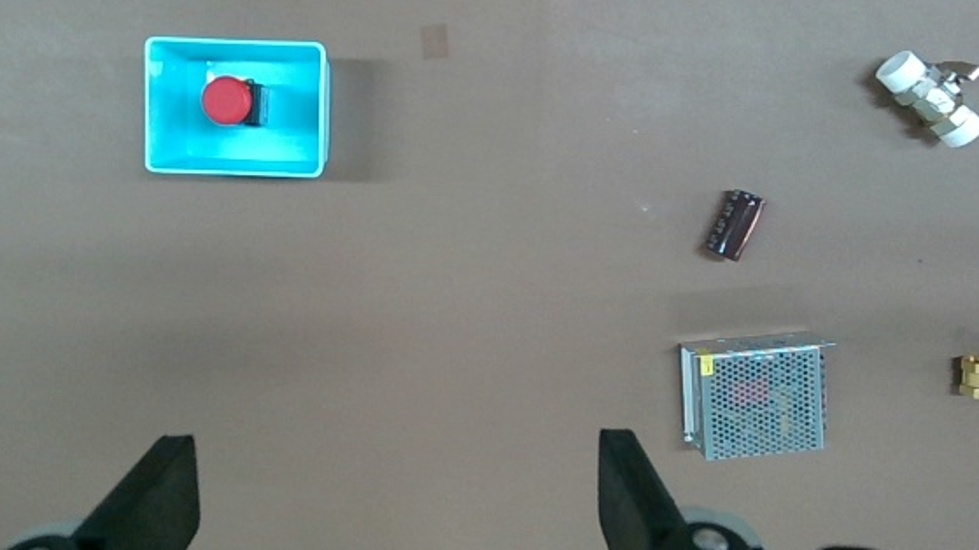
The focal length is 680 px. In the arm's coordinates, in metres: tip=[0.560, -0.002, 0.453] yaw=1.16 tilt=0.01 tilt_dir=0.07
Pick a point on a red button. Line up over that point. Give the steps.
Red button: at (226, 97)
Going straight down, the gripper lands at: (433, 213)
Offset right in the picture ≈ -0.158 m
Offset up in the picture ≈ 0.106 m
Picture right, in the arm's axes = (cos(yaw), sin(yaw)) = (cos(1.16), sin(1.16)) = (0.399, 0.917)
Picture up, in the arm's axes = (-sin(yaw), cos(yaw)) = (-0.917, 0.399)
Move = offset right · picture right + offset up · picture up = -0.158 · (0.399, 0.917) + 0.106 · (-0.917, 0.399) = (-0.160, -0.103) m
Goal = tip + move = (0.560, -0.002) + (-0.160, -0.103) = (0.400, -0.105) m
Length of the move = √((-0.160)² + (-0.103)²) = 0.190 m
Already lined up (within 0.02 m)? 0.190 ≥ 0.02, so no
